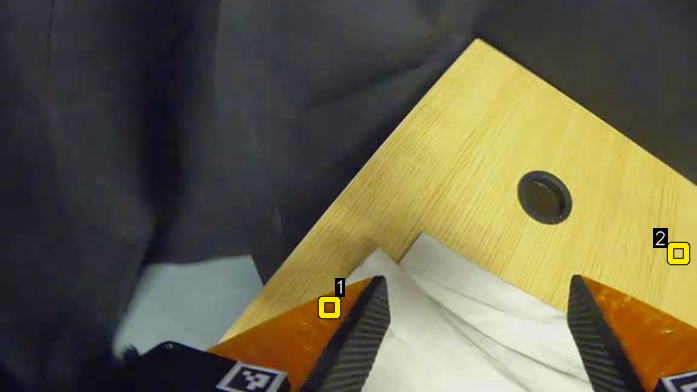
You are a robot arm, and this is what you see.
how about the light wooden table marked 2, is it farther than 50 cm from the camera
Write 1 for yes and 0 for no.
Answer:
0
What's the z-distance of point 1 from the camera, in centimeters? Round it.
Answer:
13 cm
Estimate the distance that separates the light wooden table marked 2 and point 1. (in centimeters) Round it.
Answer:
32 cm
